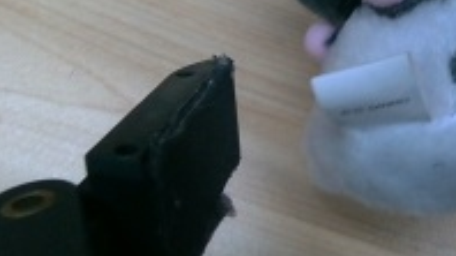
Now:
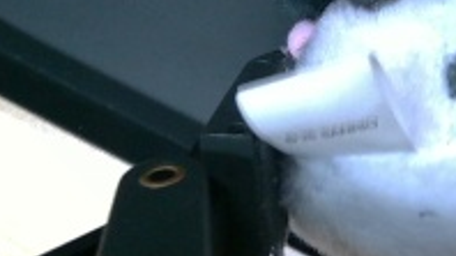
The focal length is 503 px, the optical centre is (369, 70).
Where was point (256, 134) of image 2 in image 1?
on the gripper
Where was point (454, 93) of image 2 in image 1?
moved
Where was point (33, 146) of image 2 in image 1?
out of view
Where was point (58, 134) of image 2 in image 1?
out of view
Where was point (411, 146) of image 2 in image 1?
moved
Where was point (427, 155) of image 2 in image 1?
moved
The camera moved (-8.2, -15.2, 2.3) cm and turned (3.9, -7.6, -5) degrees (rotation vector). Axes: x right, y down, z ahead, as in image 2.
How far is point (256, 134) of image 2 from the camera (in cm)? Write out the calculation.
Match in image 1: it moves with the camera, so can't triangulate
Estimated depth: about 7.2 cm
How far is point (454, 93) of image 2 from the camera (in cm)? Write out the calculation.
Match in image 1: it moved, so can't triangulate
Estimated depth: about 6.3 cm
